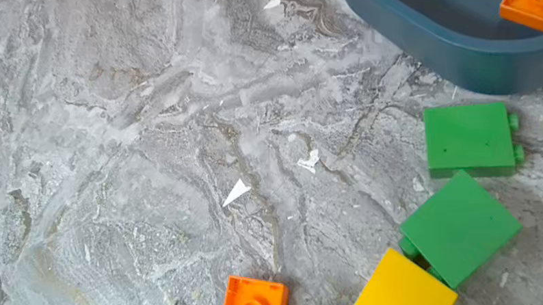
Would the yellow brick at (405, 301) get closer to the centre if the camera's view shifted right?
Answer: Yes.
Is the horizontal gap from the green brick at (460, 227) to the right edge bigger than half the image width?
Answer: No.
If the image were rotated by two quarter turns, would the yellow brick at (405, 301) sit on the left or right?
Answer: Left.
